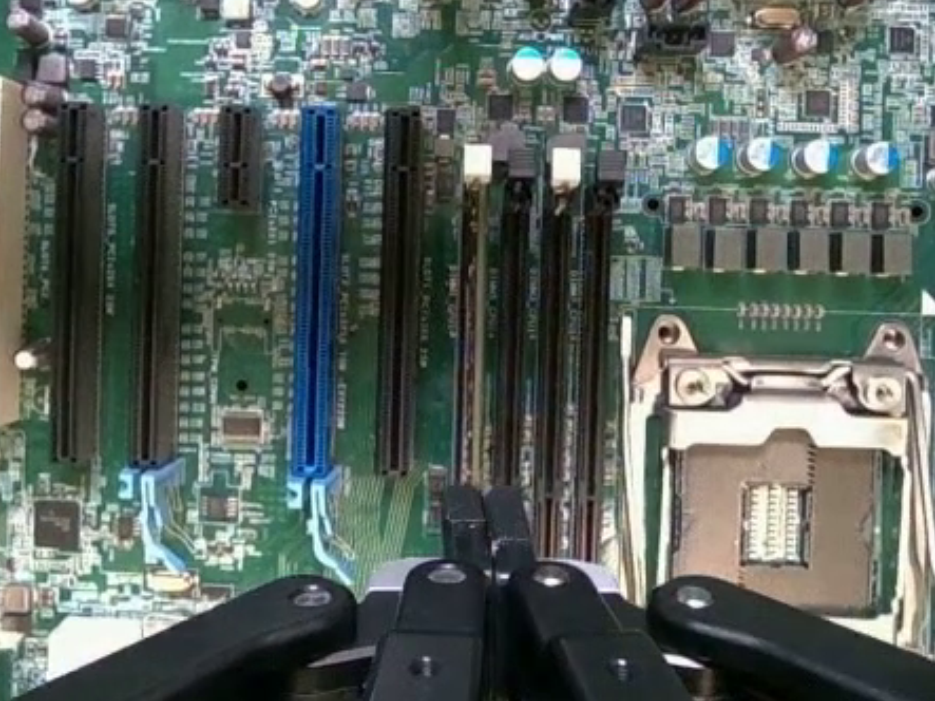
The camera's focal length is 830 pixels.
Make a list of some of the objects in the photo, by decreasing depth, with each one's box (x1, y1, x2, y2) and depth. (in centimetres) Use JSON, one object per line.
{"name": "black expansion slot", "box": [454, 184, 490, 486], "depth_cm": 20.8}
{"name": "black expansion slot", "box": [51, 103, 108, 462], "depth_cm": 20.7}
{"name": "black expansion slot", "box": [490, 150, 534, 486], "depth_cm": 20.5}
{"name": "black expansion slot", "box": [217, 106, 264, 211], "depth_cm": 20.4}
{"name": "black expansion slot", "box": [534, 190, 574, 557], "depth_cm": 20.4}
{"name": "black expansion slot", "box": [129, 106, 186, 467], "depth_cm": 20.4}
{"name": "black expansion slot", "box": [376, 108, 424, 475], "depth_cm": 20.3}
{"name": "blue expansion slot", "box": [287, 103, 342, 509], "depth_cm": 20.2}
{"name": "black expansion slot", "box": [570, 182, 621, 562], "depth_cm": 19.7}

